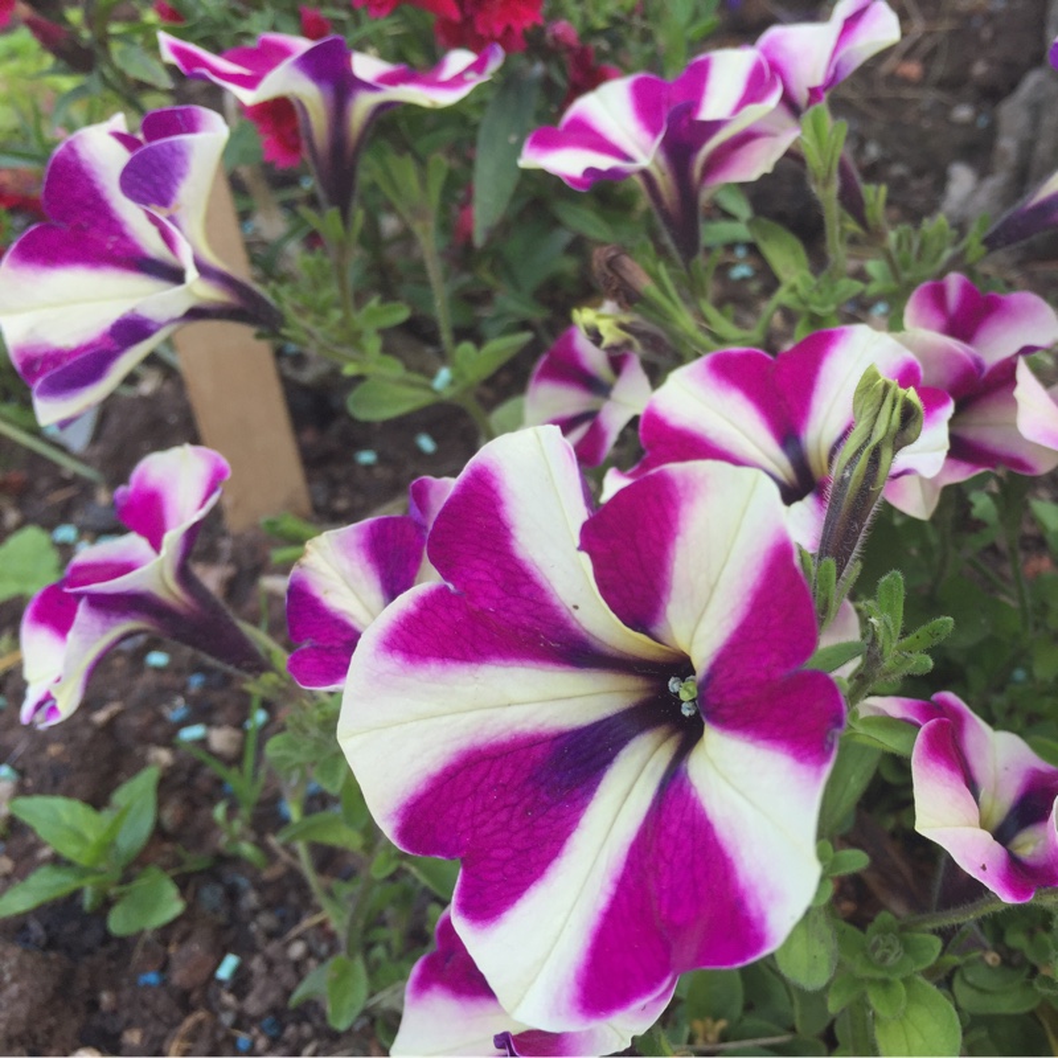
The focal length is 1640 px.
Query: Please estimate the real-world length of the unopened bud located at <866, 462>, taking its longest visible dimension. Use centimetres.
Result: 3 centimetres
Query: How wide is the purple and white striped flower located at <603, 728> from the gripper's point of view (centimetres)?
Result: 8 centimetres
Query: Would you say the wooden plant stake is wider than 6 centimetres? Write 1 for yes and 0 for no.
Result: 0
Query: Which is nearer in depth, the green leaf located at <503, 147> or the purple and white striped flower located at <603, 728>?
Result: the purple and white striped flower
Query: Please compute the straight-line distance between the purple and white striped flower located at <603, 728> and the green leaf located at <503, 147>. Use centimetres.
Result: 20 centimetres
